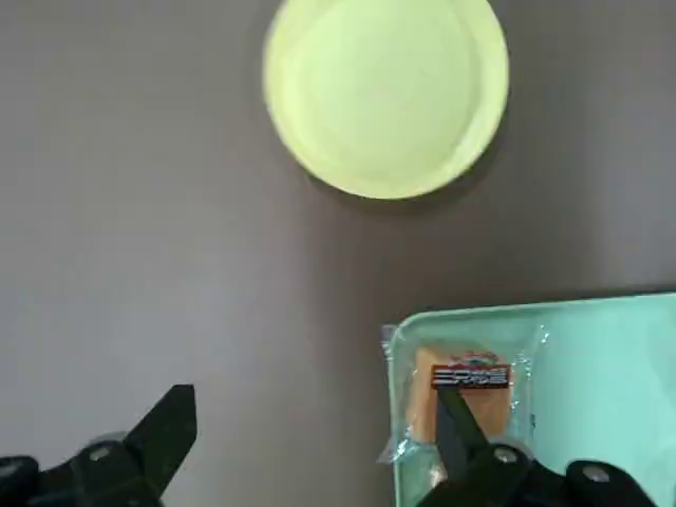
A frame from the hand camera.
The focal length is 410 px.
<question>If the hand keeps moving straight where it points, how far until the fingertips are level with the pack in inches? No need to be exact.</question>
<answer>6 in</answer>
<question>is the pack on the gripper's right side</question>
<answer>Yes</answer>
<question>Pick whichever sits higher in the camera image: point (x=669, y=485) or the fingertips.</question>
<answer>The fingertips</answer>
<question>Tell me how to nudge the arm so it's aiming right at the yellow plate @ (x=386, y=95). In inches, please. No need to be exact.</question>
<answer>Right: 2 in / up: 6 in</answer>
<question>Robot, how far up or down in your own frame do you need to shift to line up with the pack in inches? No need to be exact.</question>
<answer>Down: 3 in</answer>
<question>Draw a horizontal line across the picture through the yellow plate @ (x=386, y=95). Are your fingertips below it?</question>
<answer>Yes</answer>
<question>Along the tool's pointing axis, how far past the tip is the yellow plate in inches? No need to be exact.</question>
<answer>8 in</answer>
